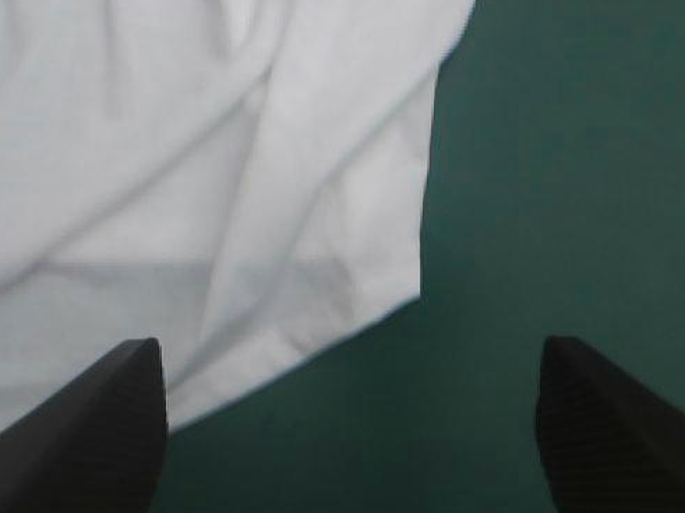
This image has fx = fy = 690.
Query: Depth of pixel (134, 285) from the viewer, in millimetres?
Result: 319 millimetres
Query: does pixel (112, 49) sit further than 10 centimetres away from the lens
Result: Yes
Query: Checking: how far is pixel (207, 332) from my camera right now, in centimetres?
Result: 31.4 centimetres
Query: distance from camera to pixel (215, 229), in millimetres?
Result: 315 millimetres
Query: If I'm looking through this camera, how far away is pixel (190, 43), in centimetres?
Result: 31.4 centimetres
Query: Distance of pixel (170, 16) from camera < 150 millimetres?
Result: No
